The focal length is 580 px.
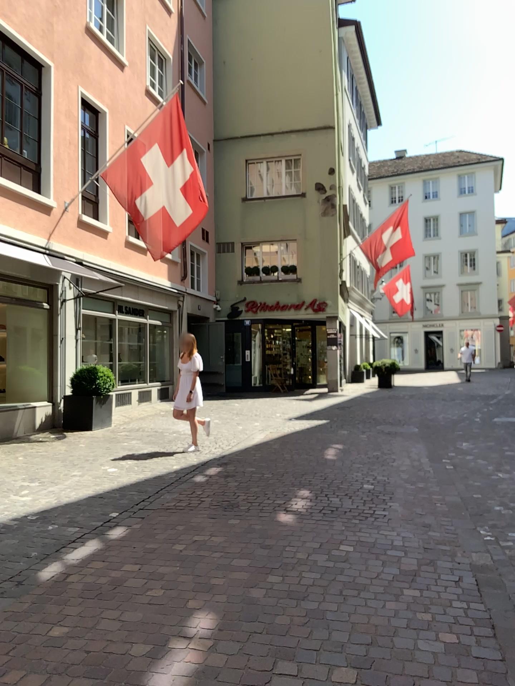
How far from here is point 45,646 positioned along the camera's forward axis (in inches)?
106

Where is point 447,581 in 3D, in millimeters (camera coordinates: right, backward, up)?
(1139, -3473, -1448)

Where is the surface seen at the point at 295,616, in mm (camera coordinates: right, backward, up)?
(188, -2969, -1417)

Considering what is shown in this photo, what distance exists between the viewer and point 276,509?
4773 millimetres

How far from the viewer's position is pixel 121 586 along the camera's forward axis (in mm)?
3389

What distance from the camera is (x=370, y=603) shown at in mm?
3156

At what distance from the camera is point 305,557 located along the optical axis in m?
3.80

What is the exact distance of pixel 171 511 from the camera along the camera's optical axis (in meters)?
4.88

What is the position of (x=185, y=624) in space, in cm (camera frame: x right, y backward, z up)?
(-37, -288, -141)

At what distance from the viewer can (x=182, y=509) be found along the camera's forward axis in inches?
194

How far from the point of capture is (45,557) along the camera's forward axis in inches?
155

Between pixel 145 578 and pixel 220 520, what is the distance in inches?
45.6

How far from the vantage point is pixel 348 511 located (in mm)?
4629

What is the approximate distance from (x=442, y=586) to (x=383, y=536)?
2.54 ft
